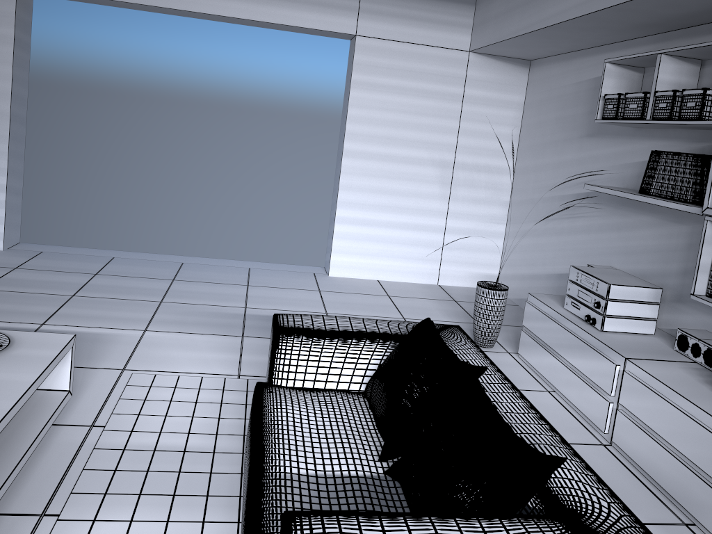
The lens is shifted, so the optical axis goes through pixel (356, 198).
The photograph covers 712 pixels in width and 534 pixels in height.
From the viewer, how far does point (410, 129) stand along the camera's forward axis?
5.68m

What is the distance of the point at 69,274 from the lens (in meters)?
4.83

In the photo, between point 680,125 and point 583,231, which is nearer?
point 680,125

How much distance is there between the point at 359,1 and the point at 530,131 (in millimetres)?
1942

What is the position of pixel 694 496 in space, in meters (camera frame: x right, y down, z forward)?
(1.35, 1.18, 2.44)

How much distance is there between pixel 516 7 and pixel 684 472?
11.0ft

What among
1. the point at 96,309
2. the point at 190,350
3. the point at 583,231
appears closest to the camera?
the point at 190,350

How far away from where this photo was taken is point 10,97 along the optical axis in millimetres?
5138

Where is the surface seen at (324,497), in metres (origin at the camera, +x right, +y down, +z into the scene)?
(-0.10, 0.90, 1.85)

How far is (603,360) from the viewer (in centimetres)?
314

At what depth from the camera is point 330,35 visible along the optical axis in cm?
571

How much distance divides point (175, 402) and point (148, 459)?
50 centimetres

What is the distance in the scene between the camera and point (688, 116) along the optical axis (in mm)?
3126

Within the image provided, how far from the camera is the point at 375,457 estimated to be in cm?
210

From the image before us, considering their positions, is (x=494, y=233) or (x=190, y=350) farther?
(x=494, y=233)

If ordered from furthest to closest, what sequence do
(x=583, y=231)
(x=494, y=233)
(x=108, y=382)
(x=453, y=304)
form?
(x=494, y=233) > (x=453, y=304) > (x=583, y=231) > (x=108, y=382)

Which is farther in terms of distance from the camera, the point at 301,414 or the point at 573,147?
the point at 573,147

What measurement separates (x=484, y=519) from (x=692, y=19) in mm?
3068

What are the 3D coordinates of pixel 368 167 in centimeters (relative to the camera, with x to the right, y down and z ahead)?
(11, -29, 566)

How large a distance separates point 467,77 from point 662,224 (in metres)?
2.52

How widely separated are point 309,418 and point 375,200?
3.51m

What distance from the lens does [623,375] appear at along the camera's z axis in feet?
9.74

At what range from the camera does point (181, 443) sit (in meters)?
2.59
